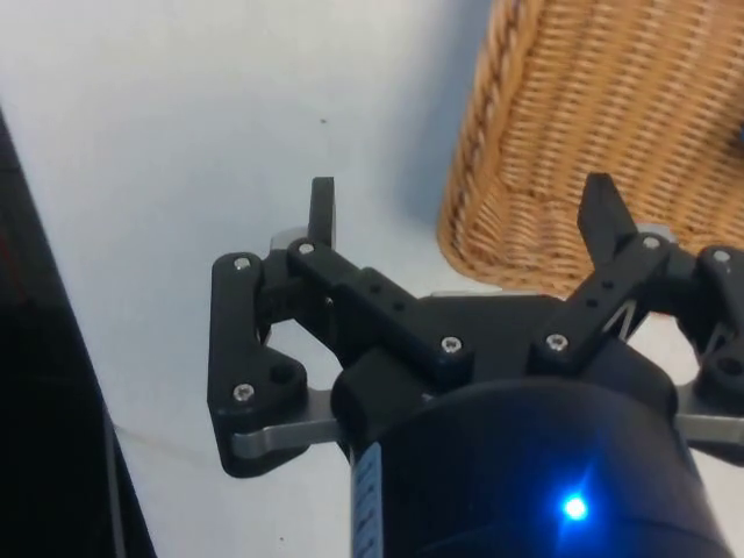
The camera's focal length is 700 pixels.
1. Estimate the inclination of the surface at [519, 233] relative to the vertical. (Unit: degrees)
17
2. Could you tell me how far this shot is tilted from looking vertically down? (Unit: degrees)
37
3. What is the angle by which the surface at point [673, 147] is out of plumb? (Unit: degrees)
89
